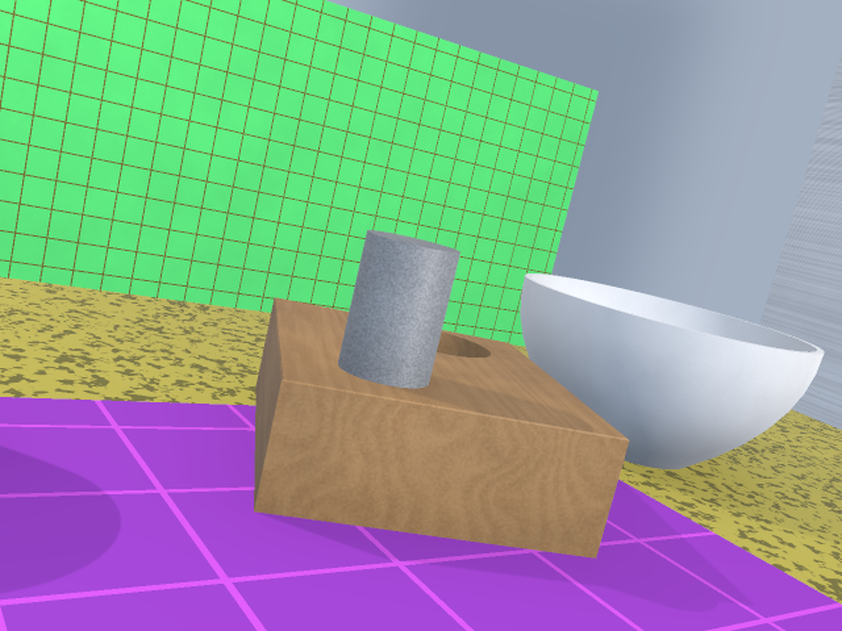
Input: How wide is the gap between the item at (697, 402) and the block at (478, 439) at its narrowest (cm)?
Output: about 1.1 cm
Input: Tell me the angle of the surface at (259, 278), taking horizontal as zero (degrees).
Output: about 90°
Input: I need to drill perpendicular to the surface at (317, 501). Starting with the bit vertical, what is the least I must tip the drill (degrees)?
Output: about 90°
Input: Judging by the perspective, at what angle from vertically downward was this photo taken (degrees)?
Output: about 81°
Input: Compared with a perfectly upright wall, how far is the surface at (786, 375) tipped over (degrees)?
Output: about 9°
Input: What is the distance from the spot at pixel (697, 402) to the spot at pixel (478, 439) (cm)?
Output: about 13.8 cm
